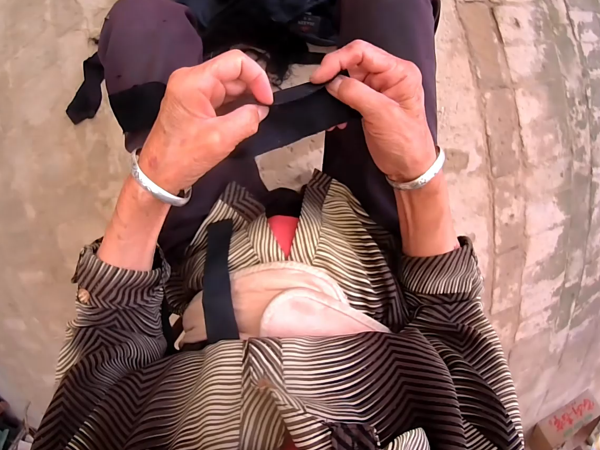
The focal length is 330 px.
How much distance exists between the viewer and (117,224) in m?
0.23

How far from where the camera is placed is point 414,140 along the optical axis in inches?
9.26

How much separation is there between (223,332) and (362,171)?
23.1 centimetres

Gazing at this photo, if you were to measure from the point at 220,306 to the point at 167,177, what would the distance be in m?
0.15

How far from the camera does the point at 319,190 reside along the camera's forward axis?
1.313ft

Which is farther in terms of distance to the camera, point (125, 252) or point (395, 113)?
point (125, 252)

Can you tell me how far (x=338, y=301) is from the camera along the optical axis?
318 mm

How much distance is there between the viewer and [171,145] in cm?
20.4

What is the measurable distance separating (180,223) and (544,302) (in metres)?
1.29

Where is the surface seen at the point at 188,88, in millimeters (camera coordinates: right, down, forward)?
(-71, -88, 188)

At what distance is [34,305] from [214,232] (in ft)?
4.00

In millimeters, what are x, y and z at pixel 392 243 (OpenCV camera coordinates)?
(108, 23, 369)

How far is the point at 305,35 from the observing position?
0.60 m

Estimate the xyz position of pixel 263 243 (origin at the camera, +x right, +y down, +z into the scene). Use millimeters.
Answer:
(-37, 19, 331)

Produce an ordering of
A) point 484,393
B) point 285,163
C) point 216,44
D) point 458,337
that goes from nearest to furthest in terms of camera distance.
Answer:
point 484,393
point 458,337
point 216,44
point 285,163

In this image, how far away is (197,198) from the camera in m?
0.37

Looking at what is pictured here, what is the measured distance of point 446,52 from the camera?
69.0 cm

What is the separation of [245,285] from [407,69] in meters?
0.25

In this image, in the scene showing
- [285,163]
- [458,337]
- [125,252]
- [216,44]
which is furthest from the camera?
[285,163]

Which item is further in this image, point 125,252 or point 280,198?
point 280,198

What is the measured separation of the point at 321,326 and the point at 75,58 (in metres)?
0.91

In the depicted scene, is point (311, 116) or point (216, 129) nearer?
point (216, 129)

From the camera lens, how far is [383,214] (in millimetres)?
362
